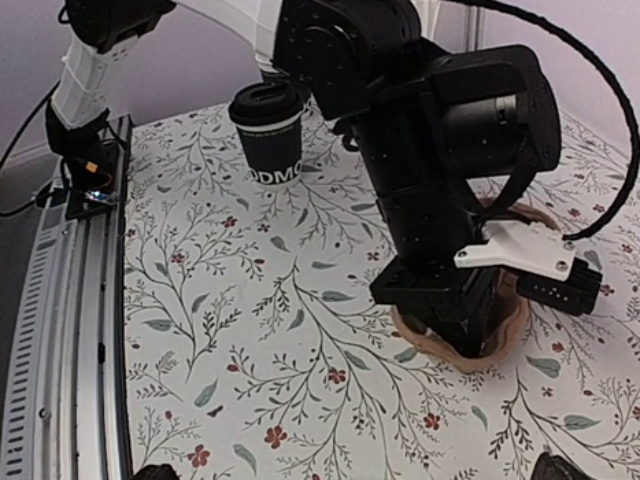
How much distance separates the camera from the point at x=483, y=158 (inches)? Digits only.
9.2
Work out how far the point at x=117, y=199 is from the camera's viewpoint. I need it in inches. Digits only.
23.8
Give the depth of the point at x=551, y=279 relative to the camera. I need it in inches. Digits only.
10.1
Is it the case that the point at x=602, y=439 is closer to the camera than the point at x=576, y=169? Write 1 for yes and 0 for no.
1
